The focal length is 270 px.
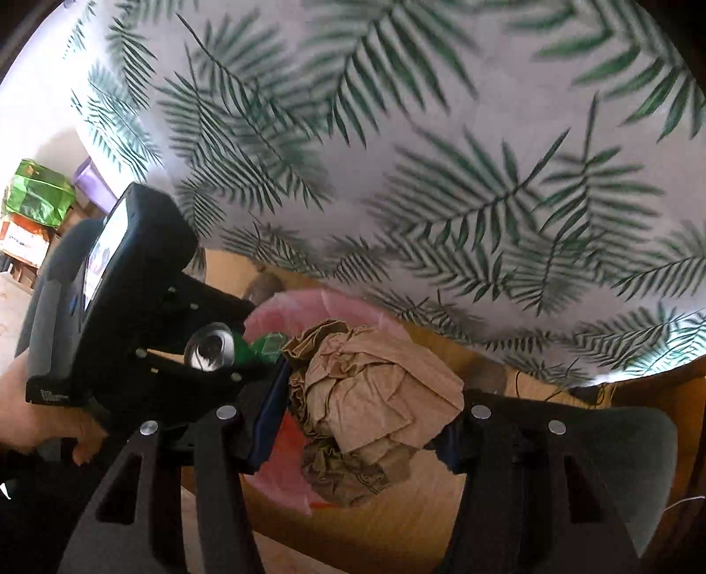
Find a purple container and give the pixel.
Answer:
(92, 181)

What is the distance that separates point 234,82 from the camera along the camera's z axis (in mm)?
108

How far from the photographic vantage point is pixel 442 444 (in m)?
0.072

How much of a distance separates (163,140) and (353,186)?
7.51 inches

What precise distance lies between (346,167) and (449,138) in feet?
0.217

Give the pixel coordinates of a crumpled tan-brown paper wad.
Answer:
(375, 397)

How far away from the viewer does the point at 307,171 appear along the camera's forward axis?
16.5 cm

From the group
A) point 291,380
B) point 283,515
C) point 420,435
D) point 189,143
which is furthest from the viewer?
point 283,515

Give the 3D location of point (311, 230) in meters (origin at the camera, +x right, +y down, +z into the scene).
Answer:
(-0.034, -0.057, 0.240)

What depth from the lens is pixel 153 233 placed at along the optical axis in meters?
0.067

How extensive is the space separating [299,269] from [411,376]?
0.267 m

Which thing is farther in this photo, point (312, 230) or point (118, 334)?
point (312, 230)

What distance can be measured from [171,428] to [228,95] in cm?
17.1

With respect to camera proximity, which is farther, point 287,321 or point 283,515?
point 283,515

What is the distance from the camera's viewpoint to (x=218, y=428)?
6.8cm

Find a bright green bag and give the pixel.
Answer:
[37,194]

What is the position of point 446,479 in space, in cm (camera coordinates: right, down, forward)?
(22.4, 42.7, 48.9)

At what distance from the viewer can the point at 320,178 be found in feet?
0.549

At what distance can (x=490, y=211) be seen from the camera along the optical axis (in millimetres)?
126

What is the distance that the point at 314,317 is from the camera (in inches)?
15.70
